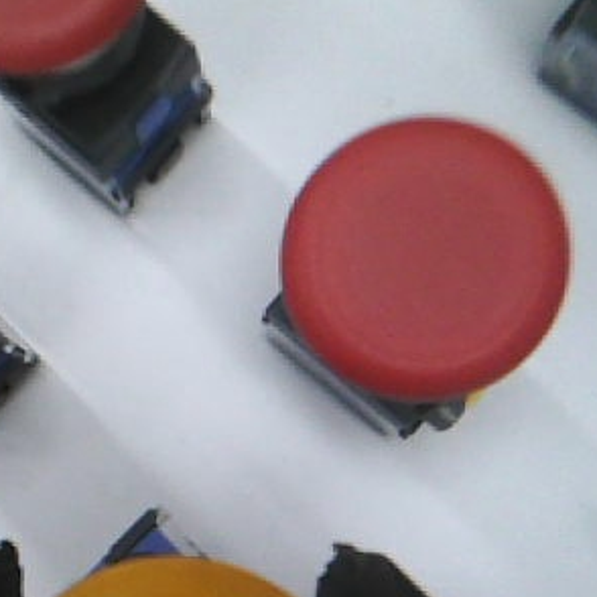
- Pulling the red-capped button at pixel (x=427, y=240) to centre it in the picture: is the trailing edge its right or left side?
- Right
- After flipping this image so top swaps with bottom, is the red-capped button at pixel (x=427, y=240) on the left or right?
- Right
